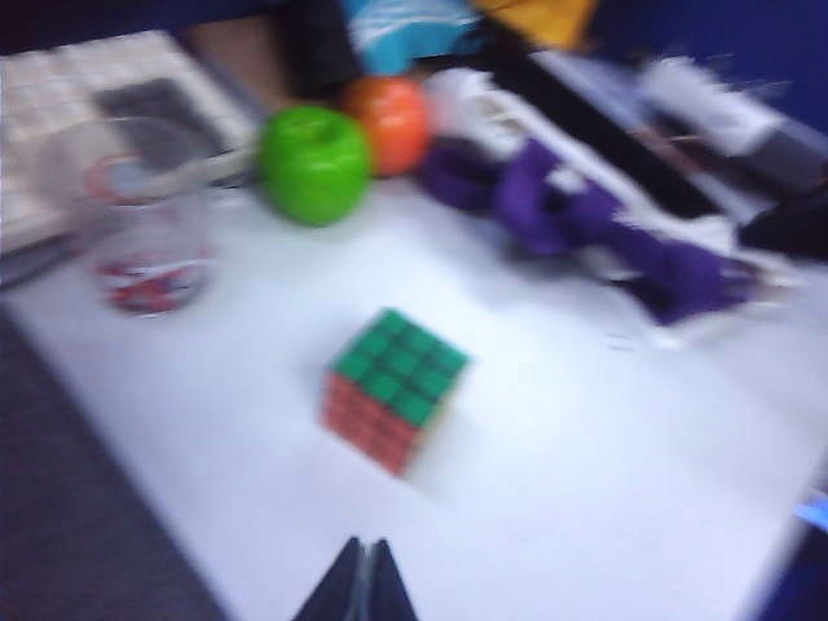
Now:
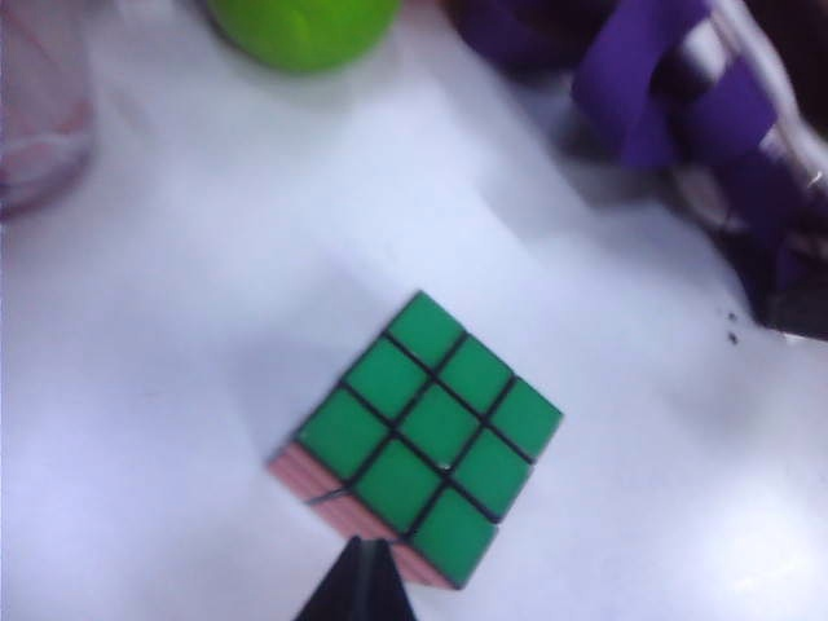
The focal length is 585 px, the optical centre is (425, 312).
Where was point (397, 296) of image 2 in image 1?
hidden
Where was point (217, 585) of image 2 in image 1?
[293, 478]
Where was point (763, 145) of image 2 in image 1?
[617, 226]
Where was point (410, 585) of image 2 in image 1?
[406, 485]
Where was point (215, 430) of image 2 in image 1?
[289, 403]
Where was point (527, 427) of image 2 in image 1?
[447, 363]
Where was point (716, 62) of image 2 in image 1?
[574, 184]
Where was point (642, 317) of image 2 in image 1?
[562, 342]
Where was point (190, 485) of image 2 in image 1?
[277, 429]
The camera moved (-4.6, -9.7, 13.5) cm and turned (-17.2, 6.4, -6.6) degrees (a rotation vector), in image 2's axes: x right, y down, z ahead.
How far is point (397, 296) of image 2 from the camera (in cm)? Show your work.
Same point in image 1: hidden, so can't triangulate
Depth by eye ≈ 23.2 cm
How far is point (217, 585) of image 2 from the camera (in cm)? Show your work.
Same point in image 1: (293, 478)
Lens distortion: small
Corrected for the turn = (293, 478) rotated by (17.2, -6.4, 6.6) degrees = (220, 281)
Shift in y = 281 - 585 = -304 px
Pixels from centre = 281 - 312 = -31 px
Depth = (focal length * move down - pixels from centre * move ahead) / shift = (585 * (-9.7) - (-31) * 13.5) / (-304) = (-5674.5 - (-418.5)) / (-304) = -5256 / (-304) = 17.3 cm
